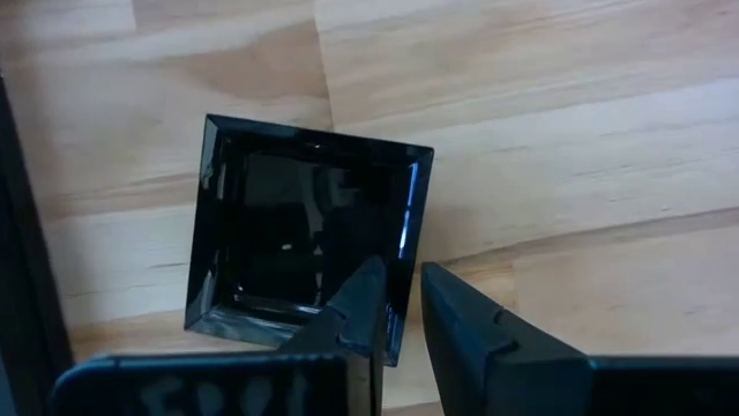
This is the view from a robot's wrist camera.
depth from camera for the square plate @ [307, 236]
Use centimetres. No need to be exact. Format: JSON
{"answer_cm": 12}
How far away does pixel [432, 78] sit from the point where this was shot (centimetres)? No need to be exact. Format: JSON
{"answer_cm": 11}
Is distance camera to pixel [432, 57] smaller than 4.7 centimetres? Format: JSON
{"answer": false}
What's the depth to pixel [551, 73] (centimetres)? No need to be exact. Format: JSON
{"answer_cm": 11}
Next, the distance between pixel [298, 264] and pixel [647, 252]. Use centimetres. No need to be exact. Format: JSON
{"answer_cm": 11}
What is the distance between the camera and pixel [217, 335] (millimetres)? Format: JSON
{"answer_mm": 111}
